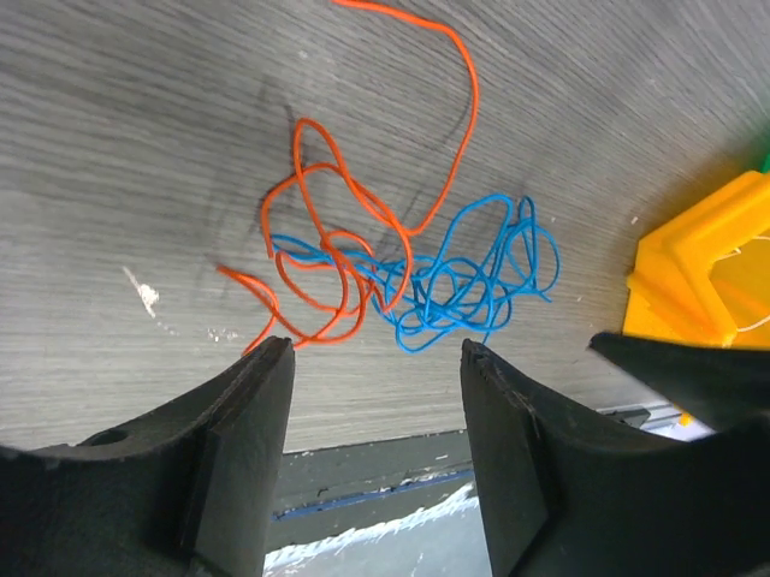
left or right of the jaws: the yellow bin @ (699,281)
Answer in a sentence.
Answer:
I'd say right.
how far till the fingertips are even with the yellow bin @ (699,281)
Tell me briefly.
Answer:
About 9.6 centimetres, forward only.
